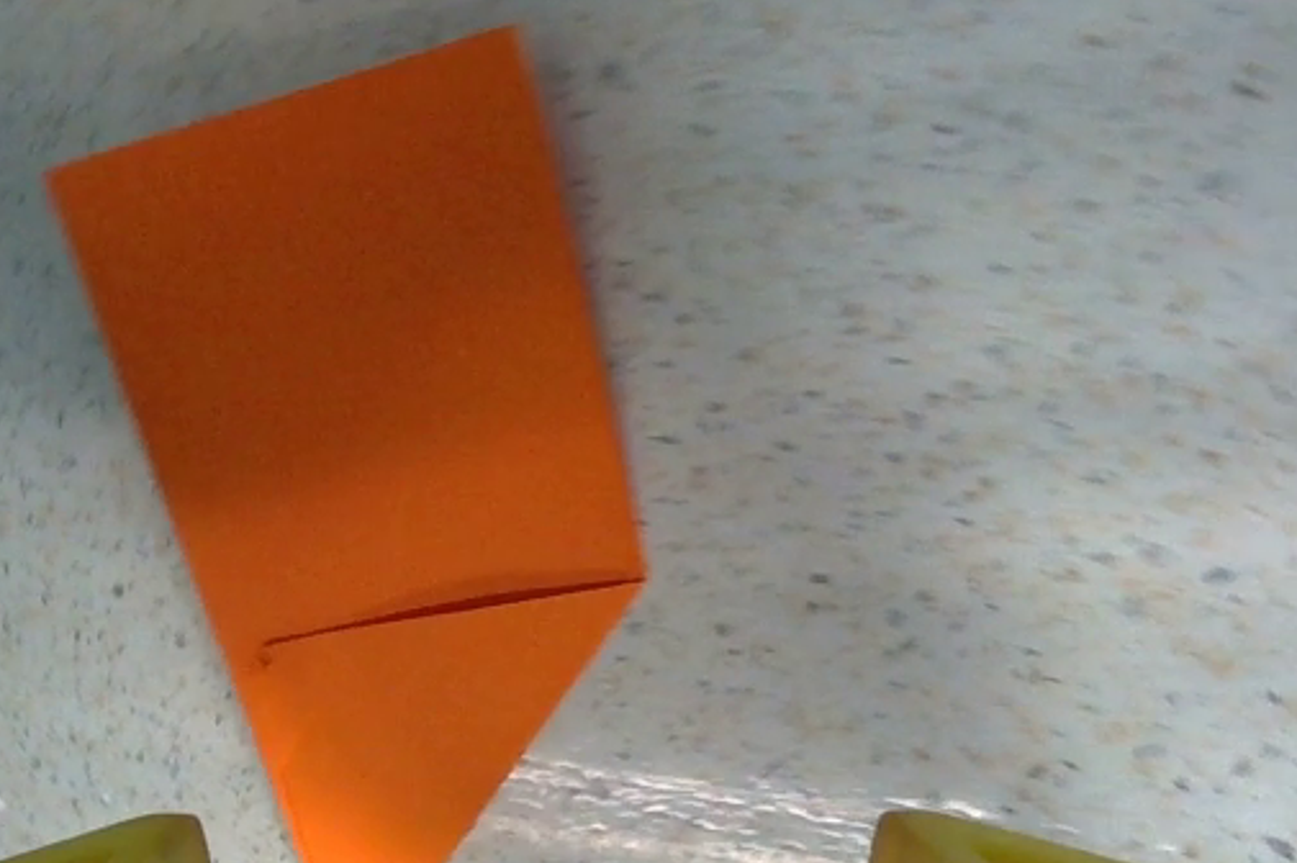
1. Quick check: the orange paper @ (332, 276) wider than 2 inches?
Yes
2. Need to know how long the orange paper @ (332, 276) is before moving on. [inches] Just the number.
6
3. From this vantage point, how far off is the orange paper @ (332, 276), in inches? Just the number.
8
